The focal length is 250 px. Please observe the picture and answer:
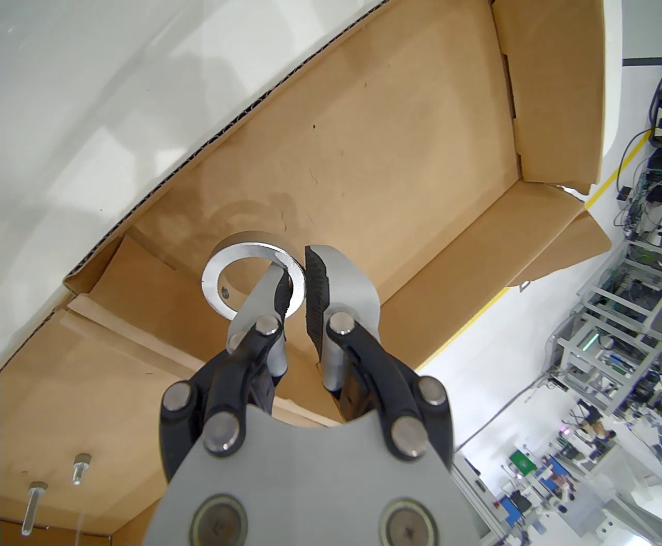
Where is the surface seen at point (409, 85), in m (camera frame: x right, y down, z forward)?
(0.062, -0.124, 0.167)

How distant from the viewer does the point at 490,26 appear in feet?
0.560

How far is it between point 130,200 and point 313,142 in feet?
0.369

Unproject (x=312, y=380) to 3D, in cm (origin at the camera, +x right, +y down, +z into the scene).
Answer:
(-0.7, 10.1, 21.2)

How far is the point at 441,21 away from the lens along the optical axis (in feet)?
0.511

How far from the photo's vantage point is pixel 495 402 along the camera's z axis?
264.2cm

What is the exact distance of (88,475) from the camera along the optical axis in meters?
0.203

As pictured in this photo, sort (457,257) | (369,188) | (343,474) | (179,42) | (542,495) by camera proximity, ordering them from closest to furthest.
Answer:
(343,474), (179,42), (369,188), (457,257), (542,495)

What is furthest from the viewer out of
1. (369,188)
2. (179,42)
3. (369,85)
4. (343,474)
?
(369,188)

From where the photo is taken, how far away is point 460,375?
2010mm

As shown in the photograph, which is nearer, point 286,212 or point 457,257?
point 286,212

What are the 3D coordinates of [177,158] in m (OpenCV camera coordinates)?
(-0.080, -0.058, 0.137)

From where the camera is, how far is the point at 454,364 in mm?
1884

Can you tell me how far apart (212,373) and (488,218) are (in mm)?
286

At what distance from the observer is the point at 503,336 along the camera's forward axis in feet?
6.626

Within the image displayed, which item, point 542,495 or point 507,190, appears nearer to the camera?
point 507,190

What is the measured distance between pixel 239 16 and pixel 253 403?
17.7 cm

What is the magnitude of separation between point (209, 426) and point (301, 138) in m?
0.152

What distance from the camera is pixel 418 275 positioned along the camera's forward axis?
25.6cm

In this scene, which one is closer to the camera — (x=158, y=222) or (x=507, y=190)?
(x=158, y=222)

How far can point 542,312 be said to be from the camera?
213.8 cm

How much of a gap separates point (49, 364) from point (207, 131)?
182 millimetres

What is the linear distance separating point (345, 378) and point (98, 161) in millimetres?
158
